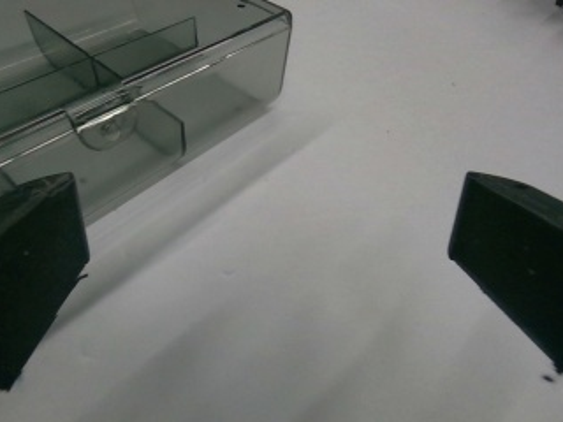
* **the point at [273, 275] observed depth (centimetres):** 13.6
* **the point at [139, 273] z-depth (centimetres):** 12.9
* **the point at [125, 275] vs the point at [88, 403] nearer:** point at [88, 403]
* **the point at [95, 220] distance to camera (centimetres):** 14.0
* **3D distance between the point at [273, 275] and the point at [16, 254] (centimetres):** 8.8
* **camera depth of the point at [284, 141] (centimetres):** 18.1
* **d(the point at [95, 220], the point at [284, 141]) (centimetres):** 9.0
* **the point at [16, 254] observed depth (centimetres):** 5.9
